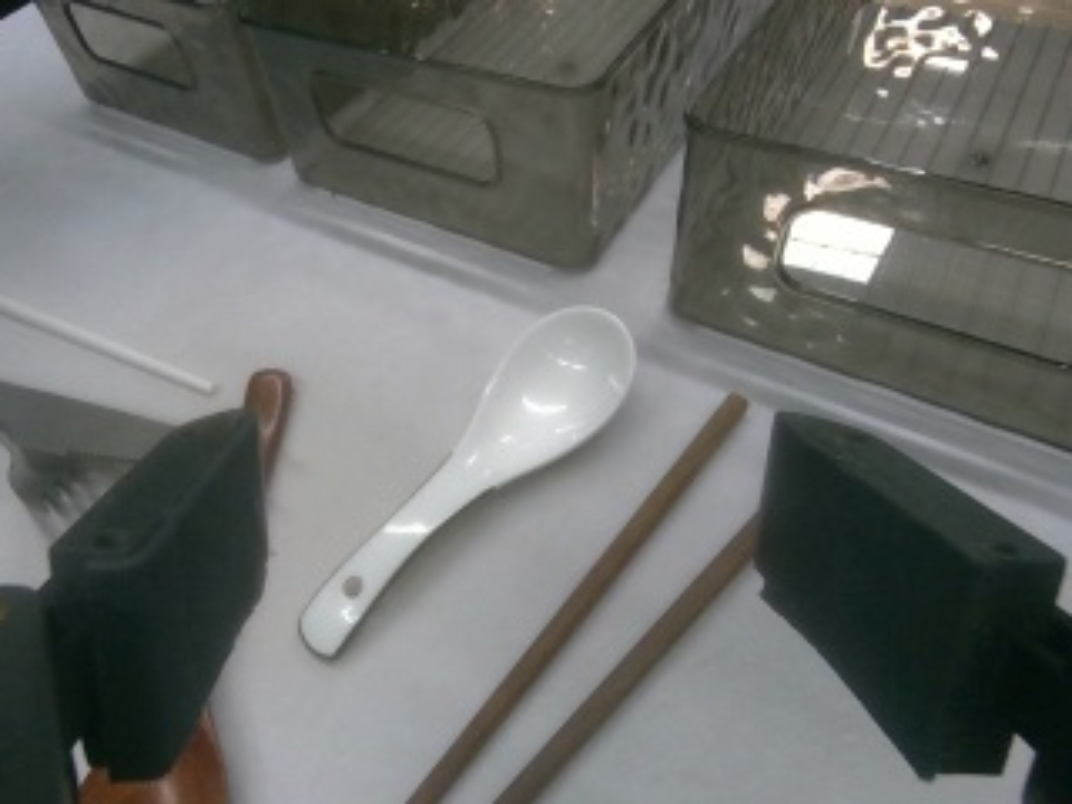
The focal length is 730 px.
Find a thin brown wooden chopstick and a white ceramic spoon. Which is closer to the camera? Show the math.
Thin brown wooden chopstick: at (675, 484), depth ≈ 21.9 cm
White ceramic spoon: at (561, 380), depth ≈ 24.8 cm
Compare the depths: 21.9 < 24.8
Answer: thin brown wooden chopstick
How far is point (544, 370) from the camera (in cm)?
25.0
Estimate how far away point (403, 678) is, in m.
0.197
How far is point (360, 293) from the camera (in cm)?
29.0
